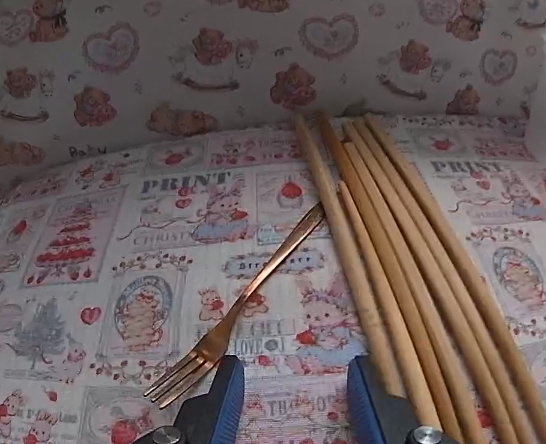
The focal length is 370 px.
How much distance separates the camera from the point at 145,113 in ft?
0.756

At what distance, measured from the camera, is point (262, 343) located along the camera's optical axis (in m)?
0.136

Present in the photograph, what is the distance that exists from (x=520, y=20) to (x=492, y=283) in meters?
0.199

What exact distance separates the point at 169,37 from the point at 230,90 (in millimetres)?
54

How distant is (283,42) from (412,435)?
214mm

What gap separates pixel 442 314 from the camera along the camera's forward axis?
0.448 feet

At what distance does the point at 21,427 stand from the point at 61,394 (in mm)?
26

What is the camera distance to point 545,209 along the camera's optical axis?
0.591ft

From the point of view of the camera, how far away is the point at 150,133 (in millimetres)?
243

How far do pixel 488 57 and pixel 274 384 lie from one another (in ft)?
0.846

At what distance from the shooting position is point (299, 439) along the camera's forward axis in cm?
10.8

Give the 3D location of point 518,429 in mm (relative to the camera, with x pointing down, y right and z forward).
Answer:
(73, 90, 96)

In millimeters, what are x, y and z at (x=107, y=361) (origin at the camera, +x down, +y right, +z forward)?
(55, -69, 133)

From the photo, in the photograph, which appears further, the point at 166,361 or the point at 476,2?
the point at 476,2

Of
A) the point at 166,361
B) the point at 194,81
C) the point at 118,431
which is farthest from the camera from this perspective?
the point at 194,81

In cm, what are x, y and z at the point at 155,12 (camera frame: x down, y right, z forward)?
(-12.4, -6.9, 18.4)

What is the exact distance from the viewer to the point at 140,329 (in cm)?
14.3

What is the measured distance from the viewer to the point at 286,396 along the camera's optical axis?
0.119 meters

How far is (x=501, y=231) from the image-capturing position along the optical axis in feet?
0.557

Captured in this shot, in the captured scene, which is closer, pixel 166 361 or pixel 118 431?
pixel 118 431

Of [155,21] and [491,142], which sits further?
[491,142]

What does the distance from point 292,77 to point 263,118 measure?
1.38 inches

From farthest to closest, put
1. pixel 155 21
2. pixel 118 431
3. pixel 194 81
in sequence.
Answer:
pixel 194 81, pixel 155 21, pixel 118 431
